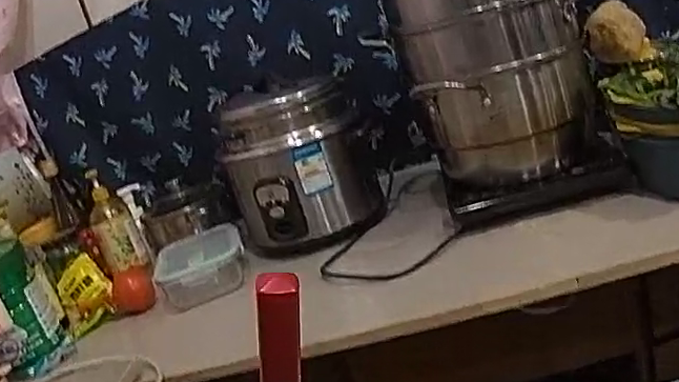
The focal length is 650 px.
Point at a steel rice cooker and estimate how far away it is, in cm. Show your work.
Location: (297, 166)
Edges: (273, 93), (323, 246)
Size in the image = √((323 − 273)² + (246 − 93)²) = 161 px
Real size ≈ 25.5 cm
Distance = focal length × real size ÷ size in the image = 650 × 25.5 ÷ 161 = 103.0 cm
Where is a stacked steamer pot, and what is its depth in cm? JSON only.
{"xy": [497, 66], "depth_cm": 80.9}
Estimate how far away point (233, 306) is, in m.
0.964
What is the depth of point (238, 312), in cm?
93.7
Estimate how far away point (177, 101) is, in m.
1.305
